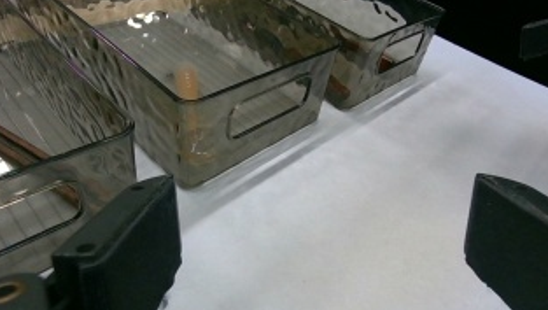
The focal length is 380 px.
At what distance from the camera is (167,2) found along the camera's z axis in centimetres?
45.7

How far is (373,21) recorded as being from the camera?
472 mm

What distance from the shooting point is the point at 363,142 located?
0.341 meters

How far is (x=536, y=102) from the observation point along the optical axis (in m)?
0.444

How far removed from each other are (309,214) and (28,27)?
227 mm

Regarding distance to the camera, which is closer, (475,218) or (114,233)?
(114,233)

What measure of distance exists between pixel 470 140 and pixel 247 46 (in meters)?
0.240

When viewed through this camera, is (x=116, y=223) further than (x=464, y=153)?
No

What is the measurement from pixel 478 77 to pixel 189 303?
0.440 meters

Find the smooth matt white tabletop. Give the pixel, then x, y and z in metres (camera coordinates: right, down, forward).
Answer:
(377, 202), at (0.080, 0.036, 0.287)

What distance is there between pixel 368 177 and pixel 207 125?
14.1 cm

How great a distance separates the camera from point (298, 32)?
33.1 centimetres

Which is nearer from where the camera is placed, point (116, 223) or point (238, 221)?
point (116, 223)

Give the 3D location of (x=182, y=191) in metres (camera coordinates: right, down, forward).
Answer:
(-0.064, 0.026, 0.271)

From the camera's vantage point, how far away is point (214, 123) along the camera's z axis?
9.66 inches

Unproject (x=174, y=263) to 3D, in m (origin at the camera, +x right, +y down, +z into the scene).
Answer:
(-0.024, 0.027, 0.094)

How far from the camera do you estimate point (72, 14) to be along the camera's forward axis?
28.0 cm

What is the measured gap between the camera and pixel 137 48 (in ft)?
1.317
